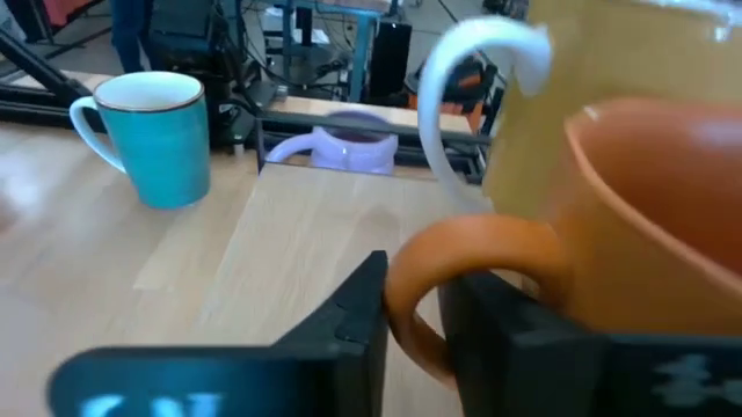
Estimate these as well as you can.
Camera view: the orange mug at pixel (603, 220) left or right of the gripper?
right
